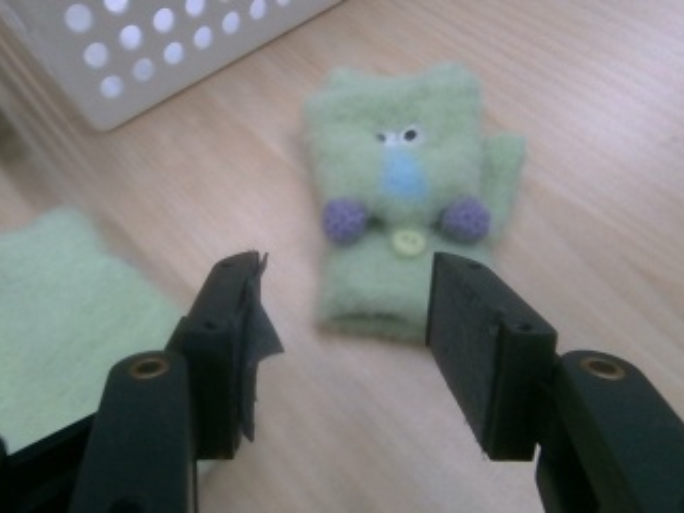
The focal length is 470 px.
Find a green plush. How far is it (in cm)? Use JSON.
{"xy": [415, 176], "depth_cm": 15.8}
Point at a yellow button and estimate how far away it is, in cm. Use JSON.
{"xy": [409, 240], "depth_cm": 15.4}
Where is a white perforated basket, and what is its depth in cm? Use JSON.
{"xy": [122, 50], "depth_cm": 17.9}
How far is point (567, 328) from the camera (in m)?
0.157
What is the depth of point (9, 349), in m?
0.141
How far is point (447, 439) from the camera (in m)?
0.142
